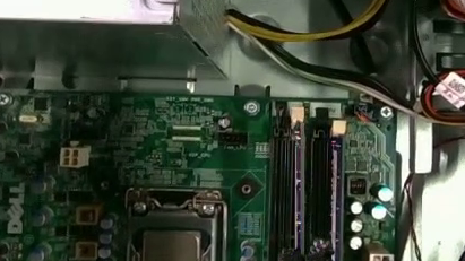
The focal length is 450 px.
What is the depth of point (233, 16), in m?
0.230
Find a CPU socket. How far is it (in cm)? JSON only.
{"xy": [175, 251], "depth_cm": 23.0}
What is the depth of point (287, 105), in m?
0.240
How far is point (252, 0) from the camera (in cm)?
25.7
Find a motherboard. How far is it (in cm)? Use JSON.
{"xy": [102, 210], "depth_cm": 23.5}
